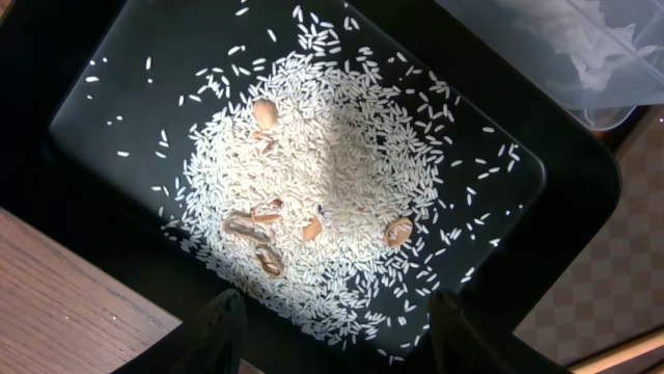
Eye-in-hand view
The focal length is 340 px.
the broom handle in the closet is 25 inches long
Question: Which is closer to the camera if you compare the surface at (368,355) and the surface at (269,347)?
Answer: surface at (269,347)

Question: Tell me the distance from the viewpoint to the black tray @ (84,52). I need it in m. No need to be exact. Number only.
Answer: 0.17

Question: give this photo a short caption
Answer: white grains and brown nut-like bits in a tray

Question: Tell me the distance from the viewpoint to the surface at (316,332). I need it in m. No need to be exact. Number only.
Answer: 0.20

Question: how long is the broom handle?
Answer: the broom handle is 25 inches long.

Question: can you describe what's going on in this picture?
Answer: a black tray holds a loose pile of white, rice-like grains with a few brown nut-like pieces and shells scattered on top. two dark gripper fingers poke in from the bottom edge. there's a wood-look surface at the lower left and a clear plastic container at the upper right.

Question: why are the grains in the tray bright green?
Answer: they aren't green, they're white

